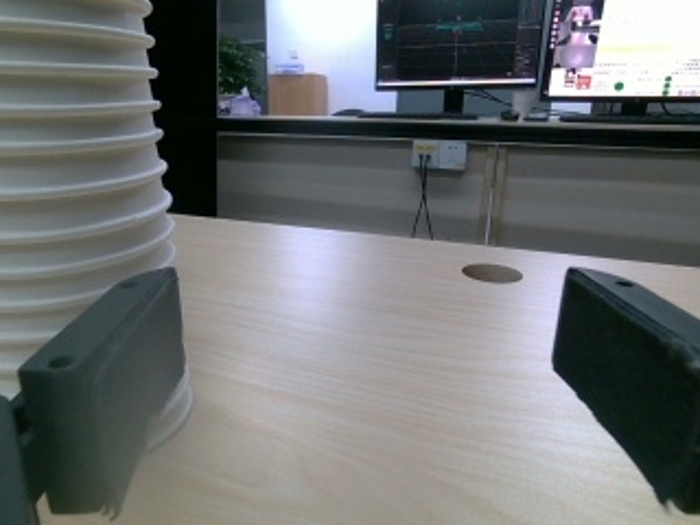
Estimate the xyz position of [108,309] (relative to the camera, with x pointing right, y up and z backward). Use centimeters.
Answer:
(-4.1, -0.8, -7.9)

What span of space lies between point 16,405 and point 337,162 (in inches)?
63.49

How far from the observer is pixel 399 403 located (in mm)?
227

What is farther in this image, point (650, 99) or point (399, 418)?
point (650, 99)

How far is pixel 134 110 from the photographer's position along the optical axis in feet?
0.51

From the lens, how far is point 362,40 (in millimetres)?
2221

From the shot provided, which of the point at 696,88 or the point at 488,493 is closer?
the point at 488,493

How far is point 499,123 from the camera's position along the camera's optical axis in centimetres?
144.7

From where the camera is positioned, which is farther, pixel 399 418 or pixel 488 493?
pixel 399 418

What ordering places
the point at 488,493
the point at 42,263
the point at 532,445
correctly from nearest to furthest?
1. the point at 42,263
2. the point at 488,493
3. the point at 532,445

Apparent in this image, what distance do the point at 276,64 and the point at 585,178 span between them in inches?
64.84

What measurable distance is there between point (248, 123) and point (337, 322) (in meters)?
1.45

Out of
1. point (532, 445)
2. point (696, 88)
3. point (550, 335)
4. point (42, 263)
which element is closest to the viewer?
point (42, 263)

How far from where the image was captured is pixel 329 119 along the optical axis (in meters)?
1.57

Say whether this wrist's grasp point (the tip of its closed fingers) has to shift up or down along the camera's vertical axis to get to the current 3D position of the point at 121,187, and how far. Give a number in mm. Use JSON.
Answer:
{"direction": "up", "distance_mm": 32}

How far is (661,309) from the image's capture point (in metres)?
0.08

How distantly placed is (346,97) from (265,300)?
216.8 cm

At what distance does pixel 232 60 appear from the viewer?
6.902 feet

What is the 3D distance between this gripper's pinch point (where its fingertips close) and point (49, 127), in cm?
10.9

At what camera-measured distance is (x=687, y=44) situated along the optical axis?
55.95 inches

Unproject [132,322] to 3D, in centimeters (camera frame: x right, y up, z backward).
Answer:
(-3.6, -1.0, -7.6)

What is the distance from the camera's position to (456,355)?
10.73 inches

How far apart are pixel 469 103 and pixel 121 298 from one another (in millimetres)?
1904

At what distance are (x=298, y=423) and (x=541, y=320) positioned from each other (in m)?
0.19

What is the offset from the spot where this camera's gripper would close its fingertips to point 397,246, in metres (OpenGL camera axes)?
(0.043, 0.023, -0.370)

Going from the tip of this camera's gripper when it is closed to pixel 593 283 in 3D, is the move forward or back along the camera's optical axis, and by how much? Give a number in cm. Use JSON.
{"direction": "back", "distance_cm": 2.1}

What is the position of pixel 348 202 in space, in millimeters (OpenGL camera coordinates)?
(-5, 210, -1667)
